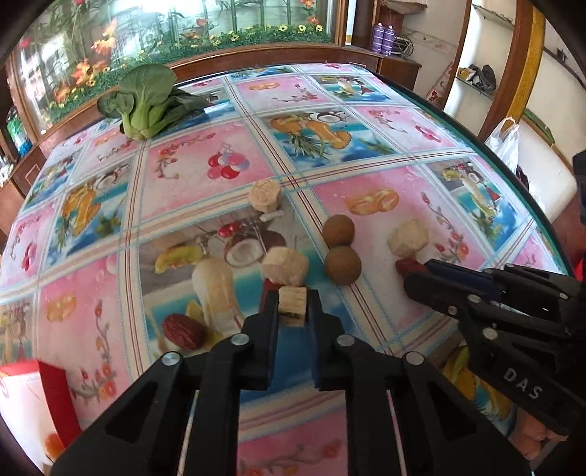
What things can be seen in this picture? There is a table with a fruit-patterned cover, a leafy green vegetable, several small brown, reddish and pale food-like pieces, black gripper fingers, a black robot arm, and part of a red and white object.
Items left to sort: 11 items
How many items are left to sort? There are 11 items left to sort.
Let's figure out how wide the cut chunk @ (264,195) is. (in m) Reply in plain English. The cut chunk @ (264,195): about 0.023 metres.
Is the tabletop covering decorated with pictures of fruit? Yes, it is.
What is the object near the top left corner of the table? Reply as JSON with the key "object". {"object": "green leafy vegetable"}
